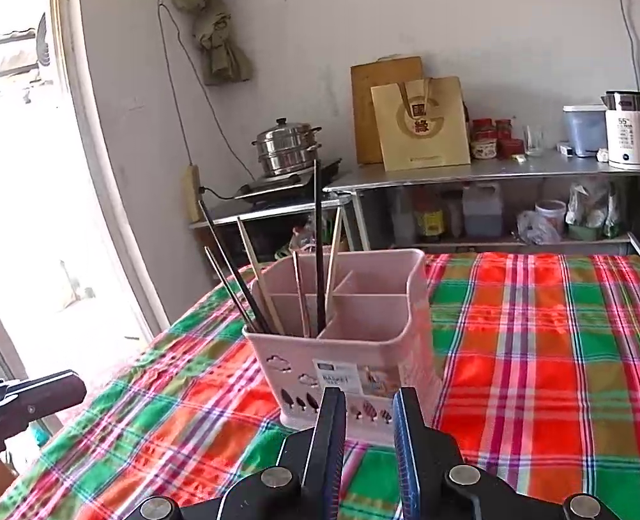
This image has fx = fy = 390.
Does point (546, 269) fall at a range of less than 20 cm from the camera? no
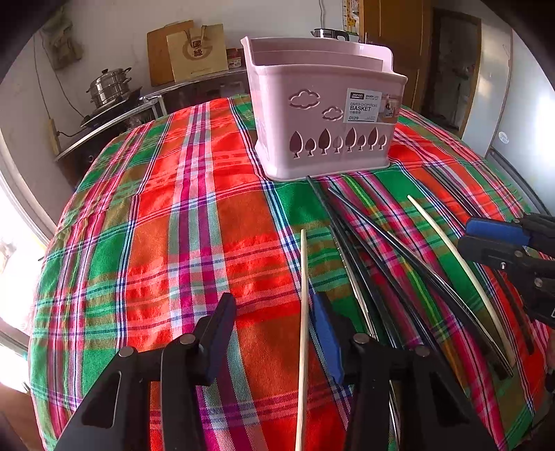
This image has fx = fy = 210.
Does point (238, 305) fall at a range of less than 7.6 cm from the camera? no
